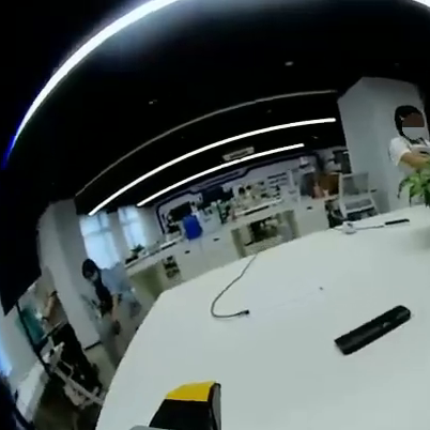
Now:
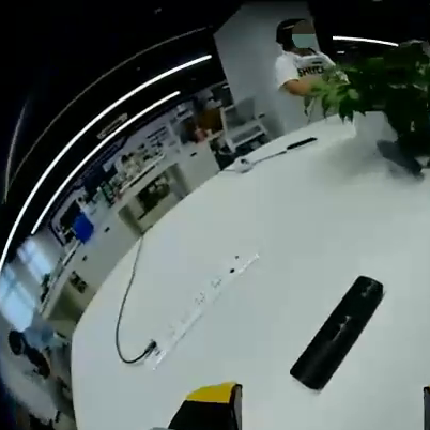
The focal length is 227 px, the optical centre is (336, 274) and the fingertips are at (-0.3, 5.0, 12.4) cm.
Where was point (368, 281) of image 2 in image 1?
[403, 309]
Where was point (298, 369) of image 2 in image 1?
[341, 340]
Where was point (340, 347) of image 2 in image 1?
[372, 336]
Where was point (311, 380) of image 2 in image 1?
[346, 346]
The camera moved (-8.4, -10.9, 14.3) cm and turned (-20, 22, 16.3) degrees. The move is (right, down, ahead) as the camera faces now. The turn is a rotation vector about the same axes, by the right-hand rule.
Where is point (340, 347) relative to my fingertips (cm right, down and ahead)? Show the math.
Match in image 1: (372, 336)
Lens distortion: small
With the camera's turn undone = (372, 336) rotated by (20, -22, -16.3) degrees = (289, 256)
Parallax in y = 256 - 347 = -91 px
Pixels from centre = 256 - 274 = -18 px
Depth = (focal length * move down - pixels from centre * move ahead) / parallax = (227 * (-10.9) - (-18) * 14.3) / (-91) = (-2474.3 - (-257.4)) / (-91) = -2216.9 / (-91) = 24.4 cm
Right of the camera ≈ 0.4 cm
Down from the camera ≈ 8.0 cm
Offset = (right, down, depth) - fingertips = (0.4, 8.0, 24.4) - (-0.3, 5.0, 12.4) = (0.7, 3.0, 12.0) cm
Between the fingers? no
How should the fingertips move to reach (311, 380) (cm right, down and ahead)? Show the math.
Match in image 1: (346, 346)
Lens distortion: noticeable, but triangulation still works here
With the camera's turn undone = (346, 346) rotated by (20, -22, -16.3) degrees = (267, 273)
Parallax in y = 273 - 380 = -107 px
Pixels from centre = 273 - 274 = -1 px
Depth = (focal length * move down - pixels from centre * move ahead) / parallax = (227 * (-10.9) - (-1) * 14.3) / (-107) = (-2474.3 - (-14.3)) / (-107) = -2460 / (-107) = 23.0 cm
Right of the camera ≈ -2.8 cm
Down from the camera ≈ 11.6 cm
Offset = (right, down, depth) - fingertips = (-2.8, 11.6, 23.0) - (-0.3, 5.0, 12.4) = (-2.5, 6.6, 10.6) cm
Between the fingers? no
